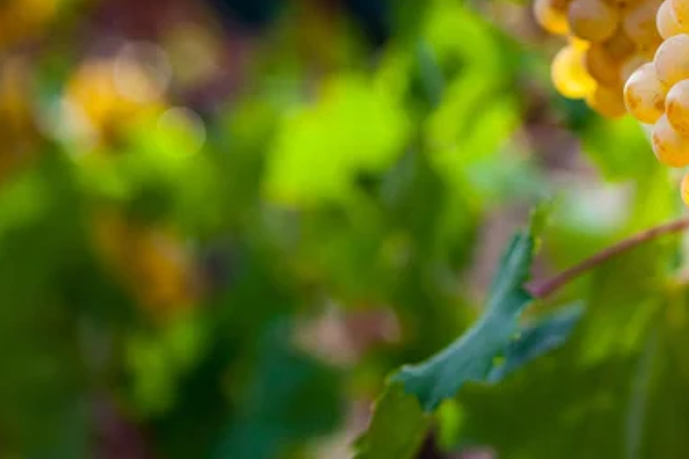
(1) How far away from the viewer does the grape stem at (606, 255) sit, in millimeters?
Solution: 633 mm
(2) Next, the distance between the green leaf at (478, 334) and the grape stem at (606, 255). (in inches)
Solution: 2.9 in
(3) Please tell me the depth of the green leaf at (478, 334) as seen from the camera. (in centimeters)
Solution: 57.6 cm
